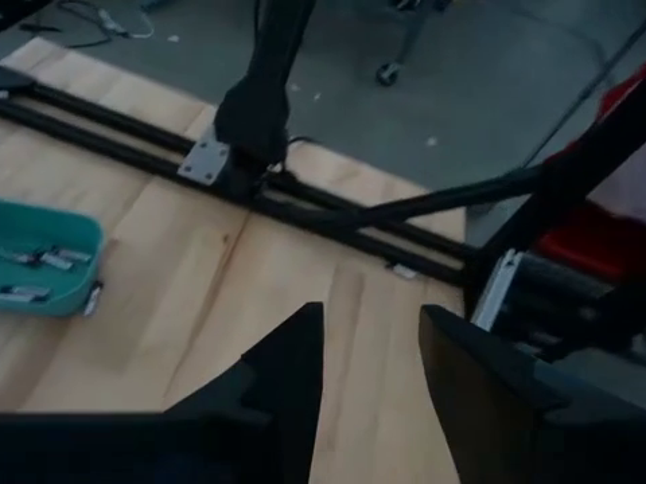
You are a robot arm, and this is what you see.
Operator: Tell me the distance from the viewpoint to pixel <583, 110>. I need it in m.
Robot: It's roughly 3.075 m from the lens.
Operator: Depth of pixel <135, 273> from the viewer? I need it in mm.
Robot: 512 mm.
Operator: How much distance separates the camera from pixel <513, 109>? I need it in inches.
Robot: 112.1 in, roughly.
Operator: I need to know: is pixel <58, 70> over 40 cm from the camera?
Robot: yes
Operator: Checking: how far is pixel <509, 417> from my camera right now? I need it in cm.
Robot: I'd estimate 6.3 cm.
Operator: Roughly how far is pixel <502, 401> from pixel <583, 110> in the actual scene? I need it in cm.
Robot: roughly 365.7 cm
